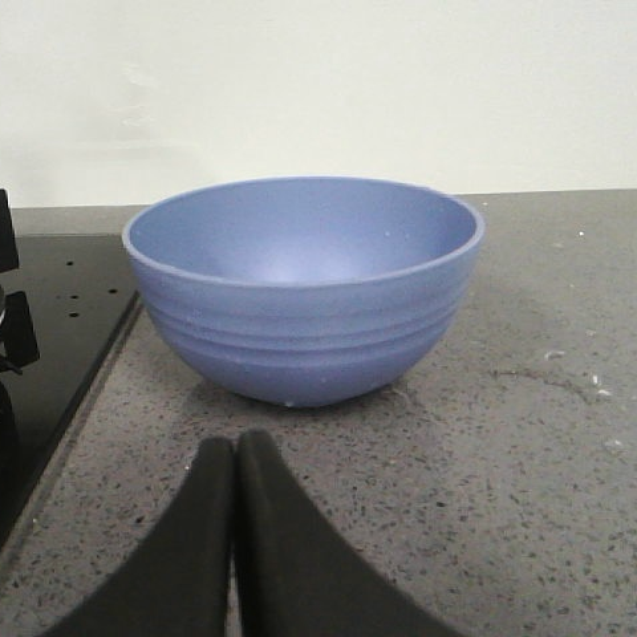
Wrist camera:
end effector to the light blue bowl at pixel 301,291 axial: 100 millimeters
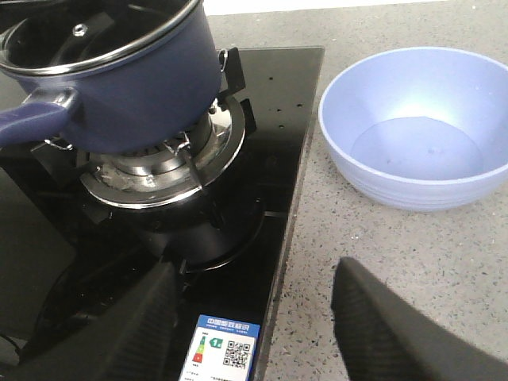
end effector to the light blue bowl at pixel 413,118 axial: 249 millimeters
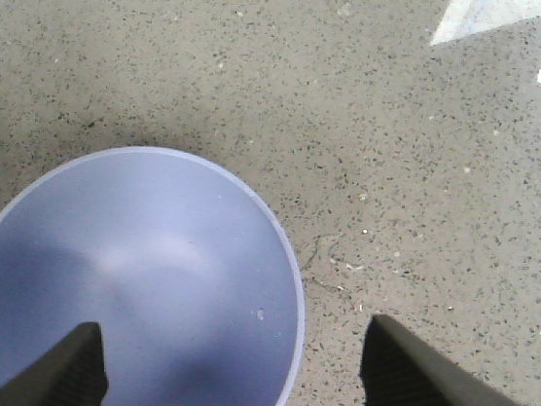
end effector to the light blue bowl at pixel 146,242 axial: 157 millimeters
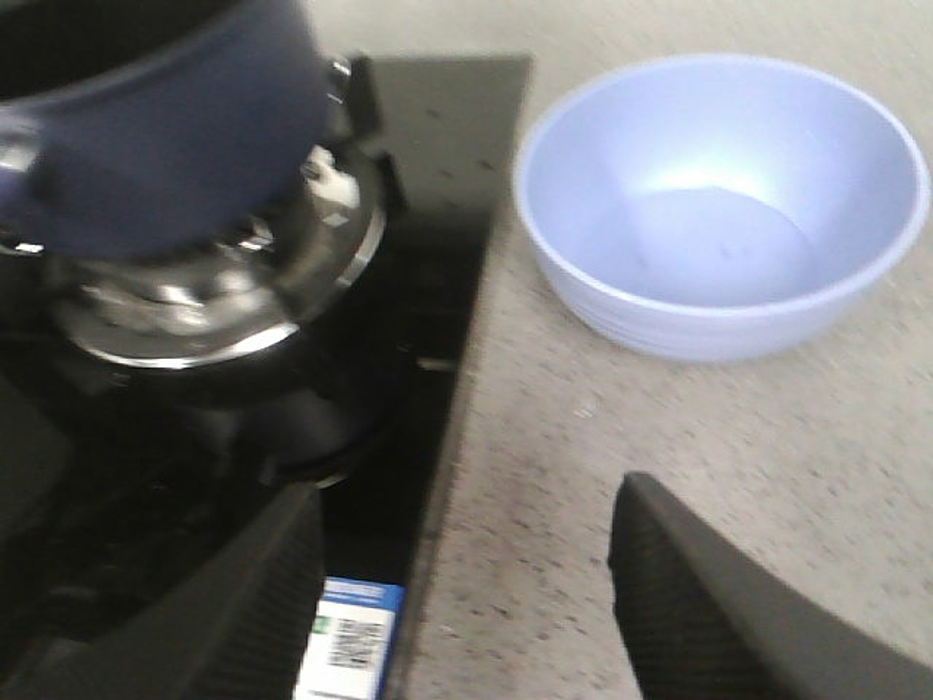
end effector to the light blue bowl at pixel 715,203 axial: 244 millimeters
